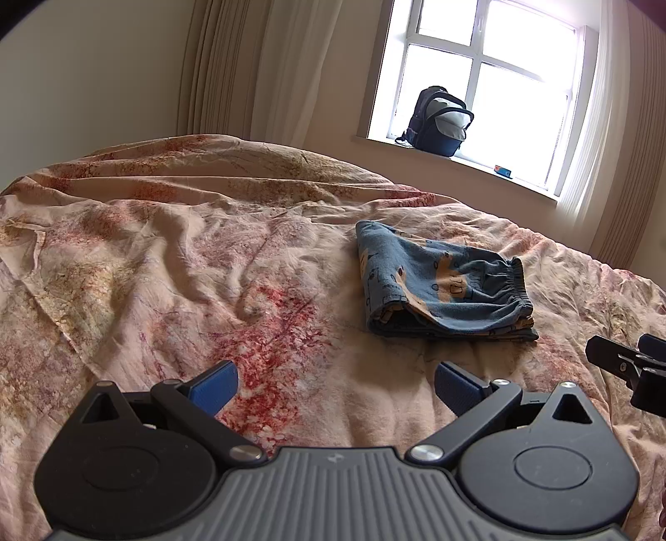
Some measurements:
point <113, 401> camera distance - 0.070 m
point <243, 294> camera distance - 0.290 m
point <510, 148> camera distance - 1.967 m
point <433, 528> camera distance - 0.038 m
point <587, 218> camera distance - 1.296 m
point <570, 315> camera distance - 0.372 m
